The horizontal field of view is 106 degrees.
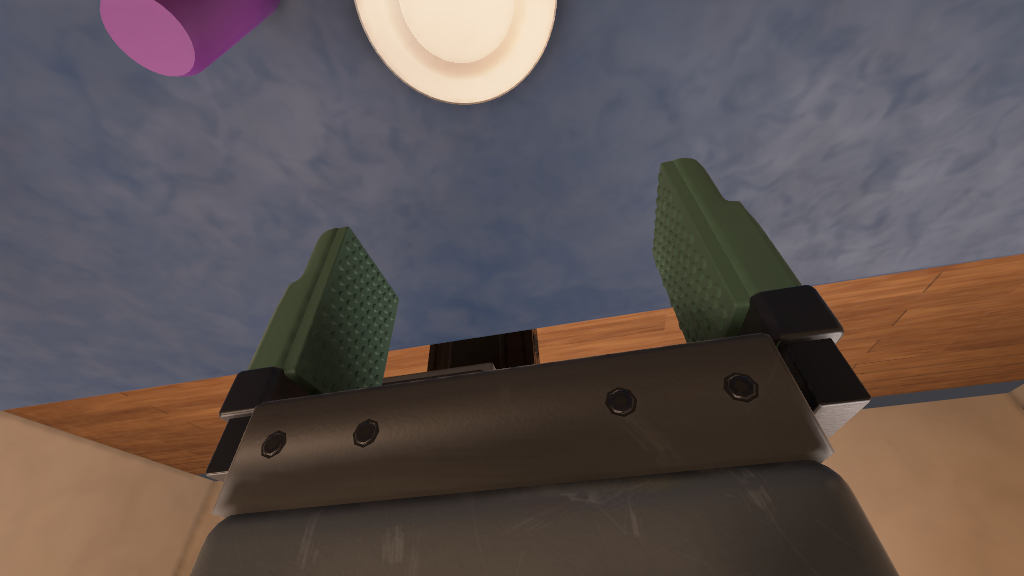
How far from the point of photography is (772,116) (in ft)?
0.913

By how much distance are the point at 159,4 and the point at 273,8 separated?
84mm

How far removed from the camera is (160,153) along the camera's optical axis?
0.927ft

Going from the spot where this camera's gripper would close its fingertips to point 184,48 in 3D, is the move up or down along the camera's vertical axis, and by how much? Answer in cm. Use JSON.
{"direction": "up", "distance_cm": 7.8}

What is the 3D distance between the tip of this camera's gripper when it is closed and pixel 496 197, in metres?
0.201

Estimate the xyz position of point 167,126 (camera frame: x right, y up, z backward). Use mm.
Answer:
(-237, 111, -268)

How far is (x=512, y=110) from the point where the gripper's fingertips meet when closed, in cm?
17.4

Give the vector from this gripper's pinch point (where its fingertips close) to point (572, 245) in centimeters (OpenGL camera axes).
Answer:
(5.8, 2.4, -23.7)

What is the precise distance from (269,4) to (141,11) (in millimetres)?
76

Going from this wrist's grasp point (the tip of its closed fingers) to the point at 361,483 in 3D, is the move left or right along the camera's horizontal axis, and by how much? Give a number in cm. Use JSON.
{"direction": "left", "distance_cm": 2.3}

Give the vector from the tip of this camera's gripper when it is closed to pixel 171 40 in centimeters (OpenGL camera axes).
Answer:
(-13.1, 8.0, -2.0)

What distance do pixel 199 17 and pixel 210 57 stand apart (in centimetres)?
1.4

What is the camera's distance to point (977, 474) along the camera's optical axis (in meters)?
2.338

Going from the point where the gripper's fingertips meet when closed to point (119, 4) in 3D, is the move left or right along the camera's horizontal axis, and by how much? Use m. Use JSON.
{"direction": "left", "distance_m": 0.142}

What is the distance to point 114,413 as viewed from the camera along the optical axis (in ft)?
7.586

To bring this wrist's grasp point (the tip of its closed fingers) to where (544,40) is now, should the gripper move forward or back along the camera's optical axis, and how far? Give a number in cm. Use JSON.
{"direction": "forward", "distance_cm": 9.7}

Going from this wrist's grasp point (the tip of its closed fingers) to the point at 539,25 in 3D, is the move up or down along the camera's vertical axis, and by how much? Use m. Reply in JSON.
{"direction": "up", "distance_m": 0.134}

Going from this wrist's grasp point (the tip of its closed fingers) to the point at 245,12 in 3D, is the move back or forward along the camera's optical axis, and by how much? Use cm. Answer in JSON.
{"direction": "forward", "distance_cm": 5.0}

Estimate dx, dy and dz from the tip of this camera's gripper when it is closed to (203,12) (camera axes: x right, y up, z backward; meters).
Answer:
(-0.122, 0.094, -0.024)

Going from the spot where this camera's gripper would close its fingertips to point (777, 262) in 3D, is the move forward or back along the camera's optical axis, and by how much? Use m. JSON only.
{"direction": "back", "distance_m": 0.051}
